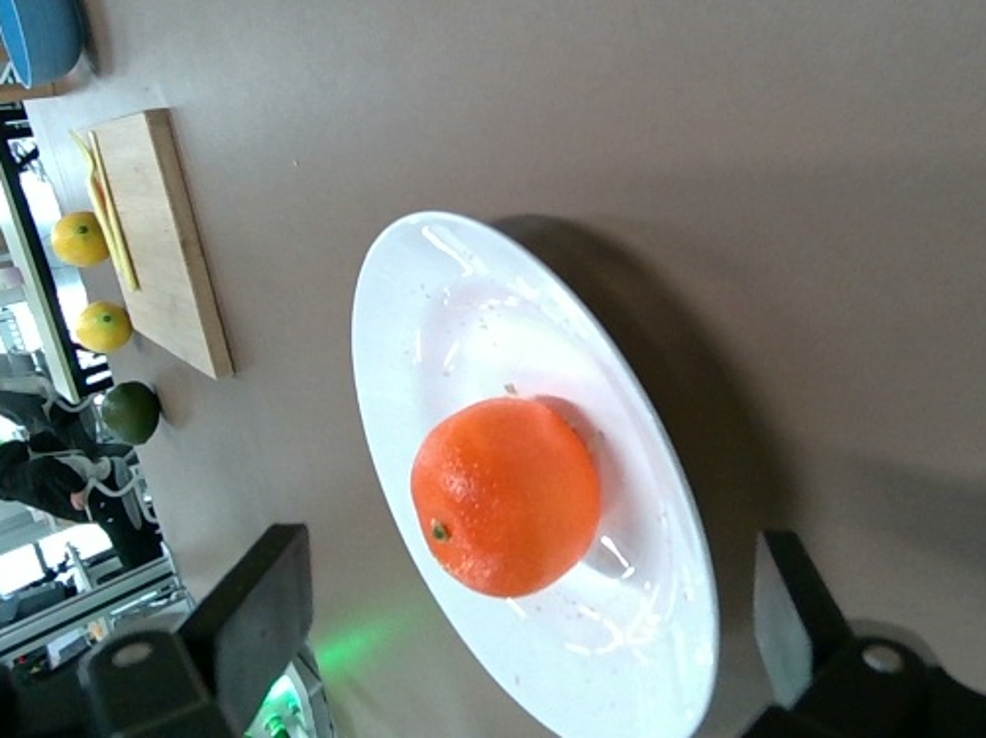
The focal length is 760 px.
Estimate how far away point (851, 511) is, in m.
0.220
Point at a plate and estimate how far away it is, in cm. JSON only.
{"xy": [448, 326], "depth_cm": 33.5}
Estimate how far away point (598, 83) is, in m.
0.251
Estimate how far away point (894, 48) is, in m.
0.177
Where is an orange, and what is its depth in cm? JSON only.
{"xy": [507, 497], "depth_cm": 26.7}
